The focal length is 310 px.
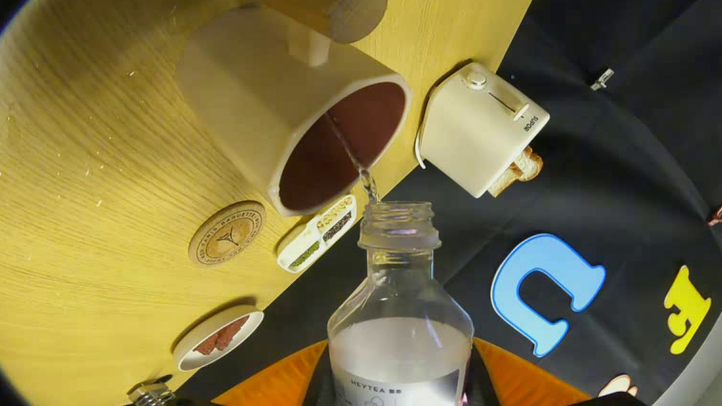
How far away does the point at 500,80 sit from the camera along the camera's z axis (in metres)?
0.425

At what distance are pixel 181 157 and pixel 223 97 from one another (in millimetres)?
96

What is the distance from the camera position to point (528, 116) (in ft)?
1.309

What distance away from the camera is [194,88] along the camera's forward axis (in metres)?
0.108

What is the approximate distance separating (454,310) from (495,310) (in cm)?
68.5

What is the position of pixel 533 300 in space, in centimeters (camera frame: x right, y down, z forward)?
(43.4, 28.9, 67.5)

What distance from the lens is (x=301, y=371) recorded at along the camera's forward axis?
0.110m

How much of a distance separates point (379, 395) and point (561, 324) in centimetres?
80.6

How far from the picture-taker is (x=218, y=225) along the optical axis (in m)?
0.259

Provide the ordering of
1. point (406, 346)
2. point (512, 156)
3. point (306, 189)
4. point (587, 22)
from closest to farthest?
1. point (406, 346)
2. point (306, 189)
3. point (512, 156)
4. point (587, 22)

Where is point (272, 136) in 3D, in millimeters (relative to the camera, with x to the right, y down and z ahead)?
(-26, -21, 85)

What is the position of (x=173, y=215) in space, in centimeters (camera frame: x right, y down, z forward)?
(-13.7, 0.9, 19.7)

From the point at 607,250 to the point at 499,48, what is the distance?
70.6 centimetres

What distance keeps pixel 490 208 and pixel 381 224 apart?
28.54 inches

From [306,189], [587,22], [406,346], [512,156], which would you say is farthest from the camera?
[587,22]

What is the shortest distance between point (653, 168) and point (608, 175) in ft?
0.897

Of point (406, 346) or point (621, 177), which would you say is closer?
point (406, 346)

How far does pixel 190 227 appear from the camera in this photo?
22.5cm

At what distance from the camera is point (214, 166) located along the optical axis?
0.663ft

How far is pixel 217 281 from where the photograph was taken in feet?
1.099

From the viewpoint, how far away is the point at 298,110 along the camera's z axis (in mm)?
84

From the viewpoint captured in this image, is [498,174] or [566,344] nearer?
[498,174]

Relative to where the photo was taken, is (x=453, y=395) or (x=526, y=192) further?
(x=526, y=192)
